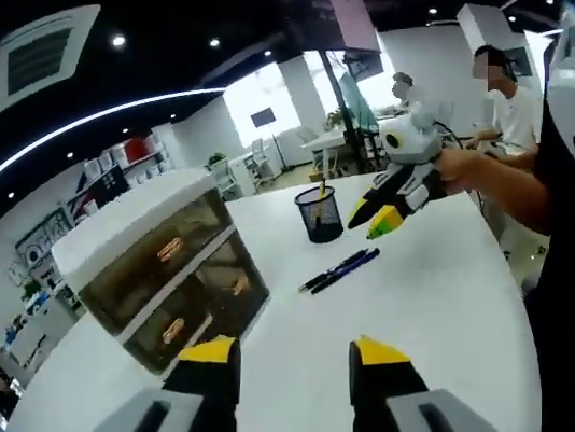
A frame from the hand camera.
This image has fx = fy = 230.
1. Say the depth of the point at (443, 156). (in metres) Leave out the unit.
0.26
2. Between the point at (253, 200) and the point at (204, 131), how much farther out is the latter? (in metres) Leave out the unit.
4.47
3. Quick one: the point at (220, 244) or the point at (286, 46), which is farther out from the camera?
point at (286, 46)
4. Looking at this photo, what's the depth of the point at (215, 70)? (in metres) Leave out the unit.
3.81
5. Using depth, how far is the point at (327, 92) from the point at (286, 46)? (in metres) Leave out the unit.
1.27
6. How far away does the point at (327, 92) sit from the point where this was shot? (in metres) Leave out the unit.
3.97
